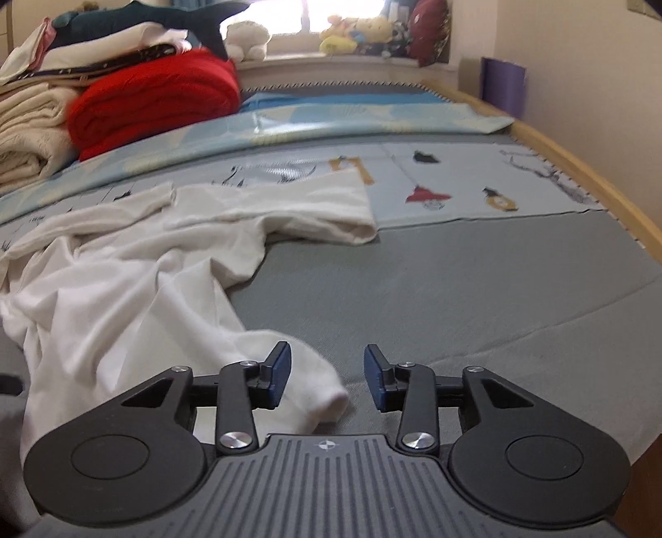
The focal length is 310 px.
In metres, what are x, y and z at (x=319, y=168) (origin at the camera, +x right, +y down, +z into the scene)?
(-0.018, -0.199, 0.528)

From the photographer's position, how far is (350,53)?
1100 mm

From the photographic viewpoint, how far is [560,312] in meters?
0.278

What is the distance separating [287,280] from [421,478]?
0.950 ft

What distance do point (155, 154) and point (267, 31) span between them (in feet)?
3.010

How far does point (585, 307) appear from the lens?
0.279 meters

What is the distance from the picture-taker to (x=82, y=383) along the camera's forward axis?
198 millimetres

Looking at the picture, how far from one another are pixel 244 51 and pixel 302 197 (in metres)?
1.139

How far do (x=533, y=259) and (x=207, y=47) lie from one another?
1.104 meters

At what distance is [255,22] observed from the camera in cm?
99.1

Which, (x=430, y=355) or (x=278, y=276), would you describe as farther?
(x=278, y=276)

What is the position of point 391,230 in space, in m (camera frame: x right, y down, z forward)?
(0.080, -0.063, 0.388)

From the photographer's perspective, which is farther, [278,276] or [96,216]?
[96,216]

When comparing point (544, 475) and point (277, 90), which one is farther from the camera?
point (277, 90)

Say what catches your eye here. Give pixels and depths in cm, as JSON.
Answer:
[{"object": "sleeve", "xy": [314, 211], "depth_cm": 36.4}]

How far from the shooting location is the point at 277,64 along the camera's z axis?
42.43 inches

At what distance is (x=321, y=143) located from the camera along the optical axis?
62.5cm

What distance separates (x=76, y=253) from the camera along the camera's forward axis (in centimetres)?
35.8
